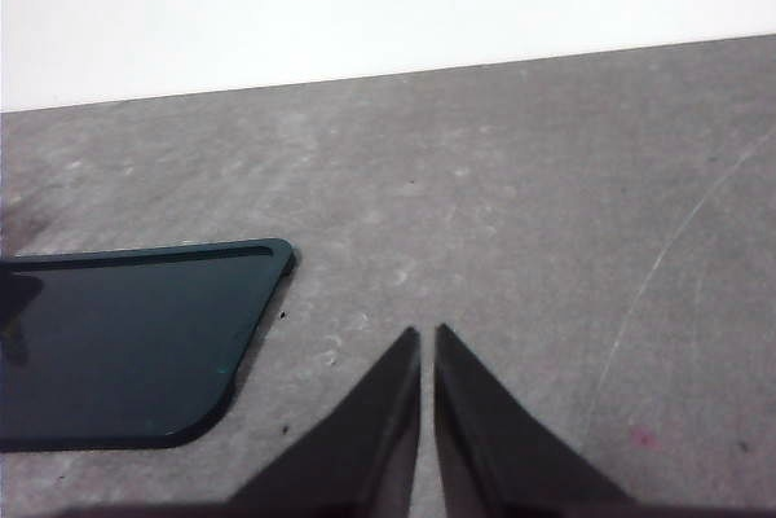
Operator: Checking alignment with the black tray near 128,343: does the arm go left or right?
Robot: Left, as far as I can tell.
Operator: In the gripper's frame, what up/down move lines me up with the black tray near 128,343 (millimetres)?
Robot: You'd move 123 millimetres down.
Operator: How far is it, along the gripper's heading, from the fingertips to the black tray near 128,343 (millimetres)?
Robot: Still 180 millimetres.
